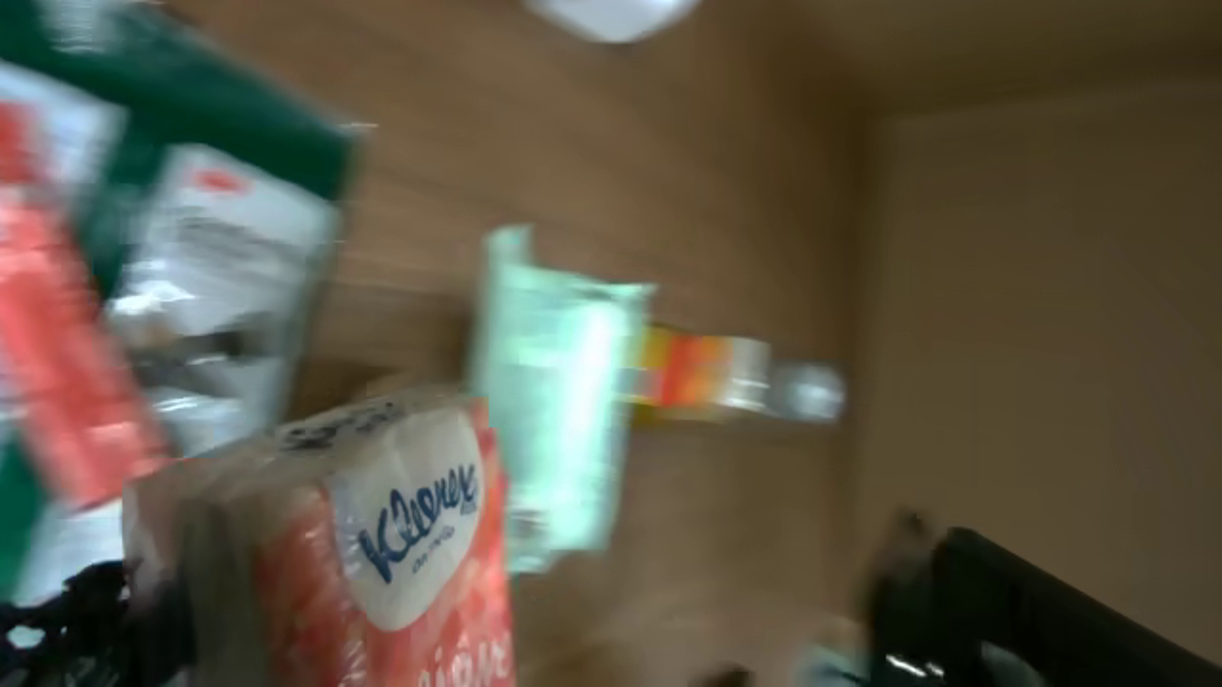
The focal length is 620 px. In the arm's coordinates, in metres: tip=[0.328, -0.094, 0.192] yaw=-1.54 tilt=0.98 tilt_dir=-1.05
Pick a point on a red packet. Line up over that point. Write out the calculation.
Red packet: at (90, 430)
Where the gripper would land: (503, 530)
Offset right in the image ≈ -0.023 m
Offset up in the image ≈ 0.002 m
Image right, in the arm's axes = (cos(yaw), sin(yaw)) = (cos(-1.54), sin(-1.54)) = (0.031, -1.000)
Image up, in the arm's axes = (-sin(yaw), cos(yaw)) = (1.000, 0.031)
Move = offset right × image right + offset up × image up = -0.023 × (0.031, -1.000) + 0.002 × (1.000, 0.031) = (0.001, 0.023) m
New position = tip + move = (0.328, -0.094) + (0.001, 0.023) = (0.329, -0.071) m
Distance to move = √(0.001² + 0.023²) = 0.023 m
Lined up before the move (within 0.02 m)? 0.023 ≥ 0.02, so no
